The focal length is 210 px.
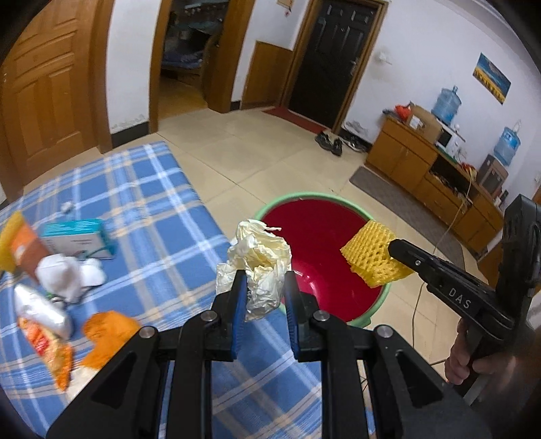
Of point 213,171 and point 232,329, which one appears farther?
point 213,171

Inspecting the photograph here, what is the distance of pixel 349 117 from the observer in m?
2.156

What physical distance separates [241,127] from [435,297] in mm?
2120

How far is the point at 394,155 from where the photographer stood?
159.3 centimetres

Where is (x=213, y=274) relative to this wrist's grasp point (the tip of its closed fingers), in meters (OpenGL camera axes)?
(-0.058, -0.019, -0.078)

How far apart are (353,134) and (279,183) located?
1569 millimetres

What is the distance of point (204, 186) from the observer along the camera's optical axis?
114.1cm

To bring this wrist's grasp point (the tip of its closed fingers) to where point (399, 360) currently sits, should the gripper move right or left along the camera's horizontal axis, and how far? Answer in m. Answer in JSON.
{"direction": "right", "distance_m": 0.044}

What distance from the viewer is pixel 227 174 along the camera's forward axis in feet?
4.147

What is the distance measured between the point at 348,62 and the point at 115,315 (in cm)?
288.6

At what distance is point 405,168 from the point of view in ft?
5.133

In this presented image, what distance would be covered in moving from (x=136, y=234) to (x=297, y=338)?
0.740ft

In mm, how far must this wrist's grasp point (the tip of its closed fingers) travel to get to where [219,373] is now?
107

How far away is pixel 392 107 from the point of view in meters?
1.754

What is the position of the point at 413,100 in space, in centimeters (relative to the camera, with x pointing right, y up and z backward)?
(158.5, 133.7, -154.9)

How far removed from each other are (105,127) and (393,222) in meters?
2.232

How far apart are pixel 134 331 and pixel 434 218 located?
2297 millimetres

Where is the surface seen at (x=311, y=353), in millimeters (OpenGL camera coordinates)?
(15, -46, -62)

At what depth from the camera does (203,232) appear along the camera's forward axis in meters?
0.241

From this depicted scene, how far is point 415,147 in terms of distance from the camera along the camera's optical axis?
1.414m

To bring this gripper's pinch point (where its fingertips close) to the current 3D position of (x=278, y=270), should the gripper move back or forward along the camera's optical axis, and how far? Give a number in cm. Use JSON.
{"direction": "back", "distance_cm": 2.0}

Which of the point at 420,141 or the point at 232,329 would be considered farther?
the point at 420,141

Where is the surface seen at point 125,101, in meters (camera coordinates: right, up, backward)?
(-1.035, 0.881, -1.044)

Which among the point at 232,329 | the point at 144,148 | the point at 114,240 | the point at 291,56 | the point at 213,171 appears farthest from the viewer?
the point at 291,56

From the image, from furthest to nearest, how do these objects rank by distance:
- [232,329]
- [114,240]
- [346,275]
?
1. [346,275]
2. [114,240]
3. [232,329]

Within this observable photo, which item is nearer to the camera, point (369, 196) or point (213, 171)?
point (213, 171)

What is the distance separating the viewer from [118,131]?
3.795 ft
